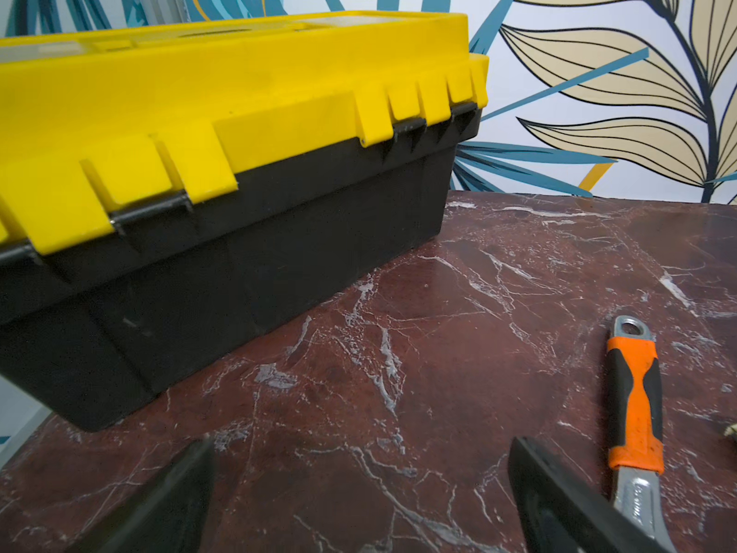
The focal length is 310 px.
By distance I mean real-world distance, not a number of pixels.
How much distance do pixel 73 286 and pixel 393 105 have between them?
0.186m

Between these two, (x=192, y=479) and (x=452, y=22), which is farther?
(x=452, y=22)

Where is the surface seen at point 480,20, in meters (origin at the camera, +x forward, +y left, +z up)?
(0.333, -0.119, 0.256)

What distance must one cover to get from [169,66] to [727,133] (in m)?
0.561

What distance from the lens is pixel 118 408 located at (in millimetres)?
191

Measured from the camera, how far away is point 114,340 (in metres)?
0.168

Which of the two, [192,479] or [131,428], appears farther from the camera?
[131,428]

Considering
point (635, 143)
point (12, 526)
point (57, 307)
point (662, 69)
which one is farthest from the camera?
point (635, 143)

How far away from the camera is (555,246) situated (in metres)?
0.330

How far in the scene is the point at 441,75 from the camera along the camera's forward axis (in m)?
0.209

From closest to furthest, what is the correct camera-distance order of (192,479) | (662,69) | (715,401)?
(192,479)
(715,401)
(662,69)

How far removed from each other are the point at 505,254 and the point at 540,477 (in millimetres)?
267

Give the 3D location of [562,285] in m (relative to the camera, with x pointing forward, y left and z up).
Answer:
(0.287, -0.176, -0.008)

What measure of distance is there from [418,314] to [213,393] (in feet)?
0.543

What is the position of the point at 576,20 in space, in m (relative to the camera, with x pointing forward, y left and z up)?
(0.325, -0.215, 0.248)

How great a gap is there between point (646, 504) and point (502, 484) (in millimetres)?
66

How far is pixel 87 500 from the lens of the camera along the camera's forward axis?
16.7 centimetres

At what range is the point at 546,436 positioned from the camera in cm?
19.3

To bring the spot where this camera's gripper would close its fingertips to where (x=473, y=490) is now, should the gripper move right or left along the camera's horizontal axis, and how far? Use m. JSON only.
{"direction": "right", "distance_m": 0.060}

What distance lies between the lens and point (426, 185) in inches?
10.85

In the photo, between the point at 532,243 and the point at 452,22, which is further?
the point at 532,243

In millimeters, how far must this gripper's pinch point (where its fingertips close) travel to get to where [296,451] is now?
111

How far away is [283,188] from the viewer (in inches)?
6.82

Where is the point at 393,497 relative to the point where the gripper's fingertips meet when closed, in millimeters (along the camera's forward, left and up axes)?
(74, -16, -63)

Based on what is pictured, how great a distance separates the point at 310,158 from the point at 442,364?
160 mm

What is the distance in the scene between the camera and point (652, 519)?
0.508ft

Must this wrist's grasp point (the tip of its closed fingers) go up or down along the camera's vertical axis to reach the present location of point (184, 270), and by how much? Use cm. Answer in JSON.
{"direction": "up", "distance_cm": 5.3}
